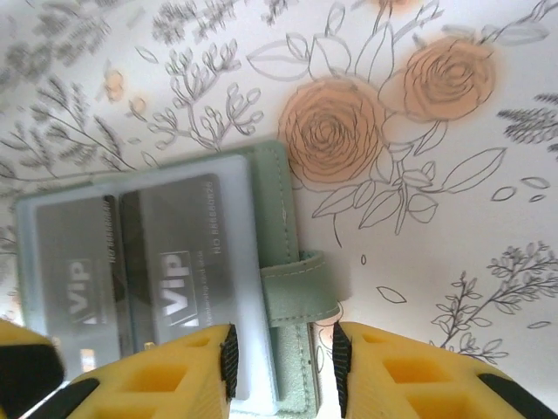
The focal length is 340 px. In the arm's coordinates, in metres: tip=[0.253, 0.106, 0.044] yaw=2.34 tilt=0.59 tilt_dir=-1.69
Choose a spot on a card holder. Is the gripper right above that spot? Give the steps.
Card holder: pixel (283, 236)
Going straight down, the gripper lands at: (312, 314)
Error right in the picture ≈ -0.012 m
Error up in the picture ≈ 0.026 m
Picture right, in the arm's axes = (cos(yaw), sin(yaw)) = (cos(2.34), sin(2.34)) = (-0.696, 0.718)
Picture up, in the arm's axes = (-sin(yaw), cos(yaw)) = (-0.718, -0.696)
Move = error right × picture right + error up × picture up = -0.012 × (-0.696, 0.718) + 0.026 × (-0.718, -0.696) = (-0.010, -0.027) m
Goal = tip + move = (0.253, 0.106) + (-0.010, -0.027) = (0.243, 0.079) m
Distance to move = √((-0.010)² + (-0.027)²) = 0.029 m
Lined up (within 0.02 m)? 0.029 ≥ 0.02, so no
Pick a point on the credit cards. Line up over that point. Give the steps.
Credit cards: pixel (174, 253)
Going straight down, the gripper lands at: (312, 314)
Error right in the picture ≈ -0.058 m
Error up in the picture ≈ 0.019 m
Picture right, in the arm's axes = (cos(yaw), sin(yaw)) = (cos(2.34), sin(2.34)) = (-0.696, 0.718)
Picture up, in the arm's axes = (-sin(yaw), cos(yaw)) = (-0.718, -0.696)
Move = error right × picture right + error up × picture up = -0.058 × (-0.696, 0.718) + 0.019 × (-0.718, -0.696) = (0.027, -0.055) m
Goal = tip + move = (0.253, 0.106) + (0.027, -0.055) = (0.280, 0.051) m
Distance to move = √(0.027² + (-0.055)²) = 0.061 m
Lined up to begin with (within 0.02 m)? 0.061 ≥ 0.02, so no
